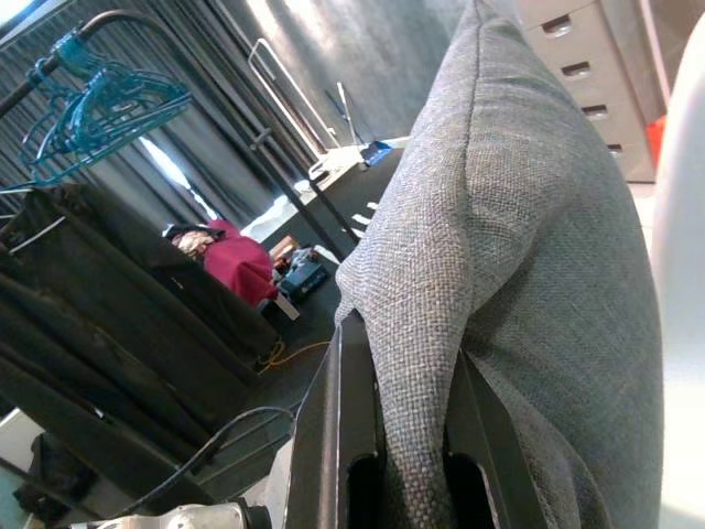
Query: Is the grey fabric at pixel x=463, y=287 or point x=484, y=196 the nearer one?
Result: The grey fabric at pixel x=463, y=287.
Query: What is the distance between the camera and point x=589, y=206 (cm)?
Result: 12.0cm.
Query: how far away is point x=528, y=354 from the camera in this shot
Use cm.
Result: 10.3cm.
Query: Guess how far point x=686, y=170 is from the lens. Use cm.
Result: 36.3cm.
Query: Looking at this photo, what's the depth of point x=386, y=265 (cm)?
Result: 8.9cm.
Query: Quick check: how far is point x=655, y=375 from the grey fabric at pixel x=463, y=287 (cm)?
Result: 8.5cm.
